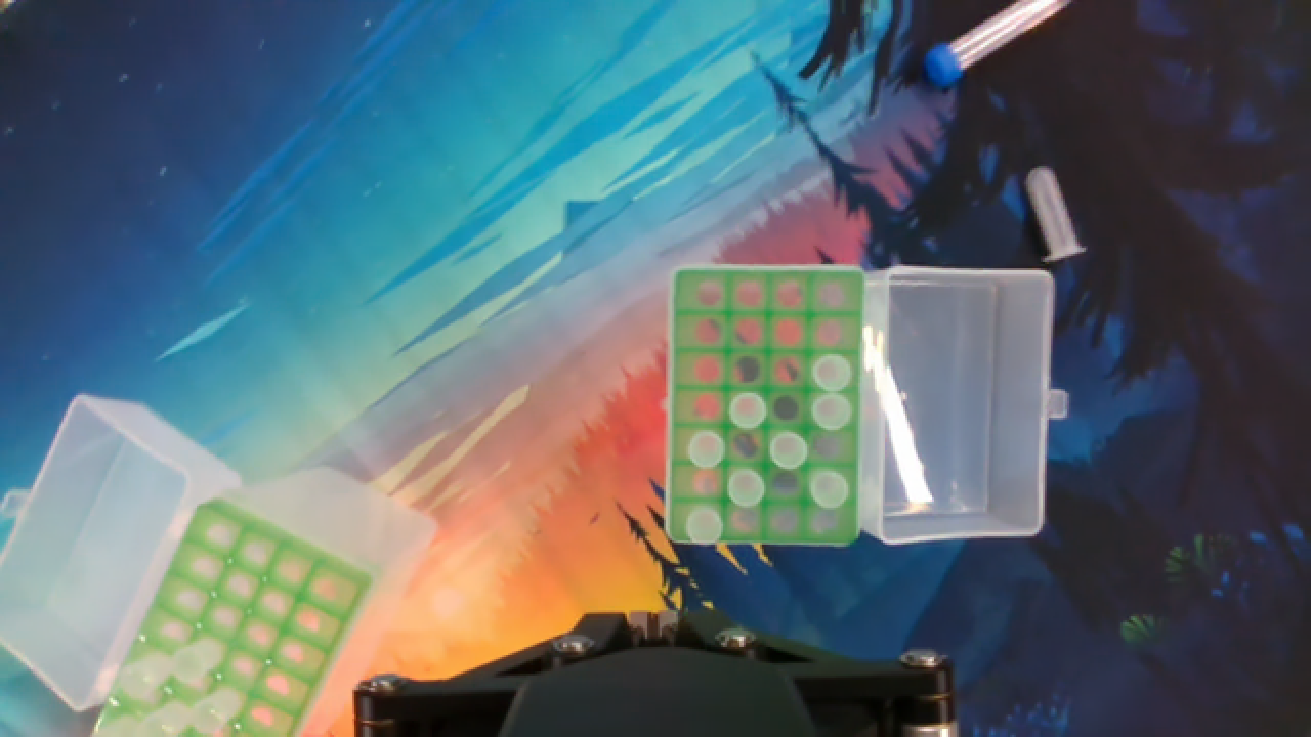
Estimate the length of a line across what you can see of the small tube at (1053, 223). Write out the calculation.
Real size ≈ 5.3 cm
Edges: (1035, 168), (1064, 256)
Size in the image = sqrt((1064 - 1035)^2 + (256 - 168)^2) = 93 px
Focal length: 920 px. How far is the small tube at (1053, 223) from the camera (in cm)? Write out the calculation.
Distance from the camera = focal length * real size / size in the image = 920 * 5.3 / 93 = 52.4 cm
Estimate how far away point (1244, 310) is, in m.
0.535
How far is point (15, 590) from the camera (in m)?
0.479
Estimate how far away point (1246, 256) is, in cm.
53.3
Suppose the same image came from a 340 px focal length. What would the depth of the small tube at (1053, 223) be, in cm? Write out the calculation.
Distance from the camera = focal length * real size / size in the image = 340 * 5.3 / 93 = 19.4 cm
